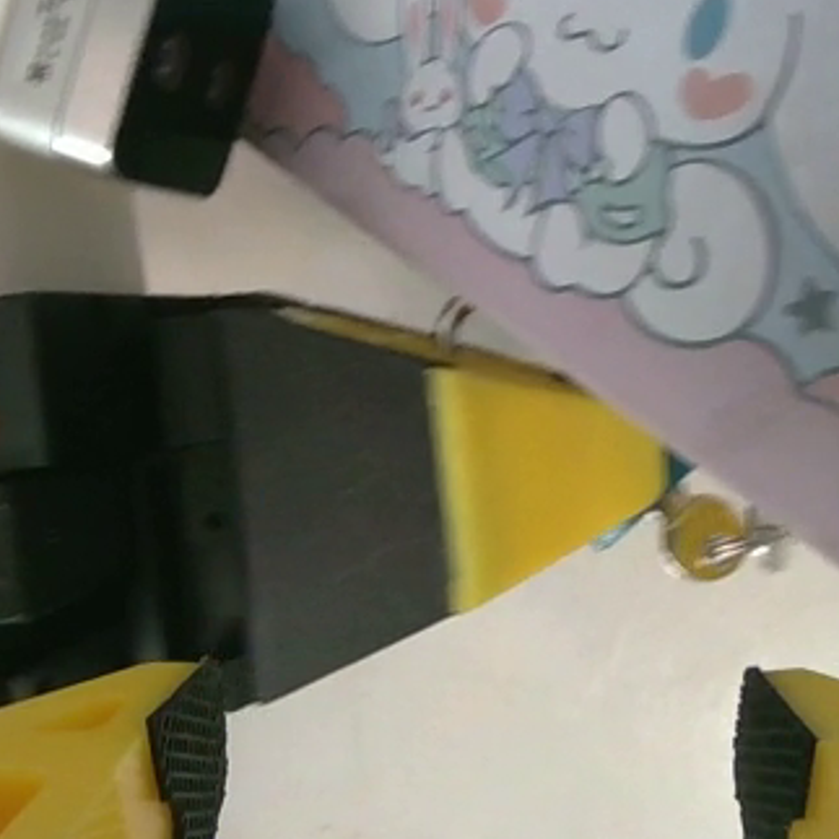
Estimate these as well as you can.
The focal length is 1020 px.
In the tool frame, the up-or-down offset from the tool line to the cartoon tin near (x=783, y=115) is 46 millimeters up.
The left/right gap between the gripper fingers and the cartoon tin near (x=783, y=115) measures 32 millimeters to the right.
The approach depth from the fingertips to the cartoon tin near (x=783, y=115) is about 39 millimeters.
